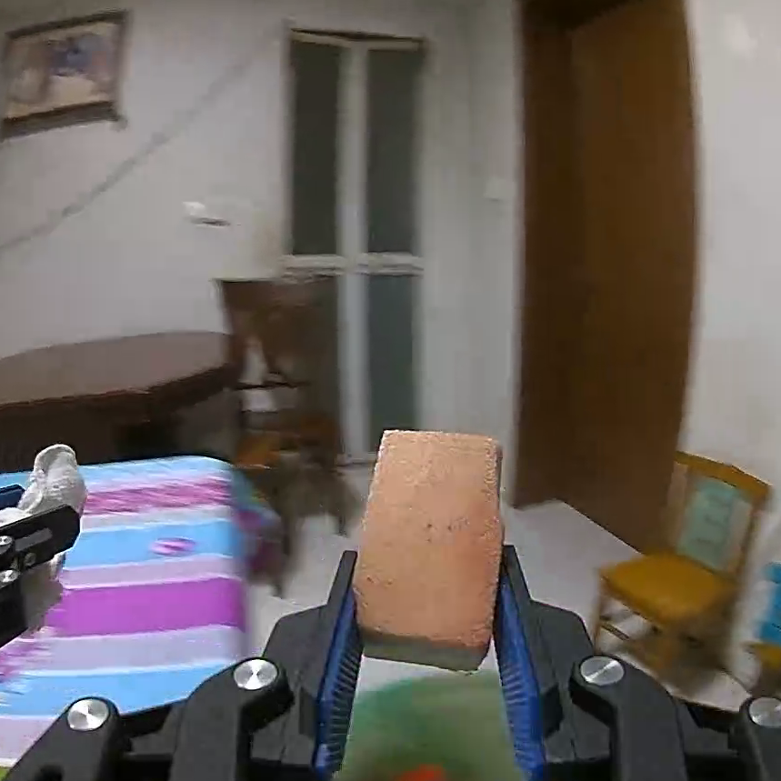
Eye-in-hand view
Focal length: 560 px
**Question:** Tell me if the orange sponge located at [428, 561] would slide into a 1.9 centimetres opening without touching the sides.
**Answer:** No

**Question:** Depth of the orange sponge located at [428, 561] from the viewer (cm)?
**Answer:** 11.5

